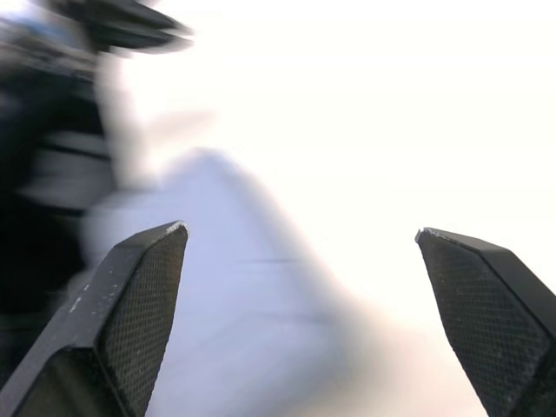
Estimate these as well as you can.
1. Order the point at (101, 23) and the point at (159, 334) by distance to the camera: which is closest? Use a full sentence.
Between the point at (159, 334) and the point at (101, 23), the nearer to the camera turns out to be the point at (159, 334).
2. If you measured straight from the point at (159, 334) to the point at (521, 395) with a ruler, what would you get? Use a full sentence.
The distance separating the point at (159, 334) and the point at (521, 395) is roughly 2.9 in.
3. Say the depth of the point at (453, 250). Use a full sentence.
Measured from the camera, the point at (453, 250) is 3.2 in away.
